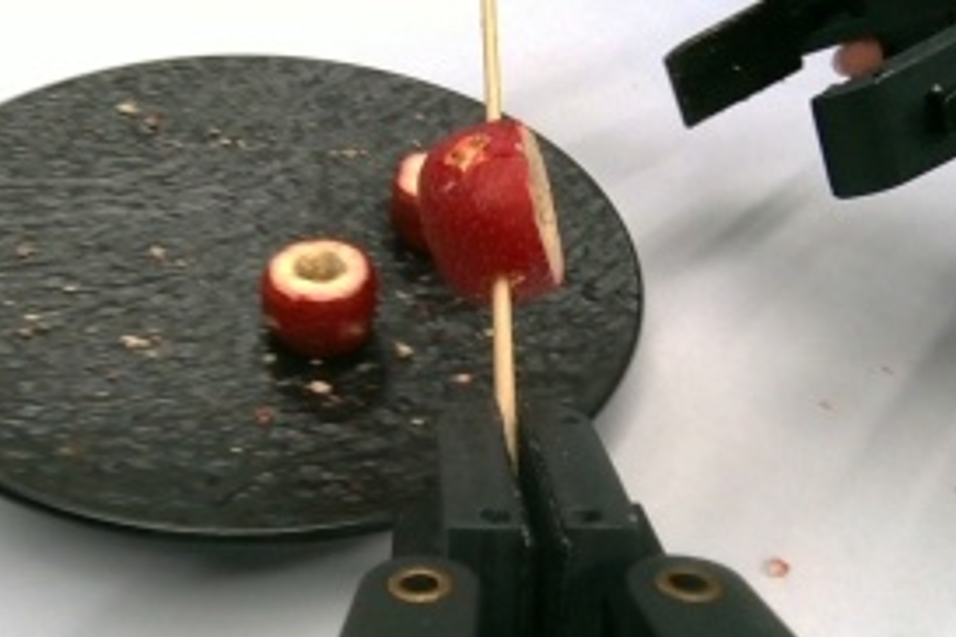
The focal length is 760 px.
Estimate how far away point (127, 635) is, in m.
0.155
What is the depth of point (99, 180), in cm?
23.3
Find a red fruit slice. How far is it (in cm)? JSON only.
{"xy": [320, 278], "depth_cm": 20.1}
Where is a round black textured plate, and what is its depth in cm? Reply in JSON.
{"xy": [61, 246], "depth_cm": 21.2}
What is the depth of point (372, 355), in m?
0.201
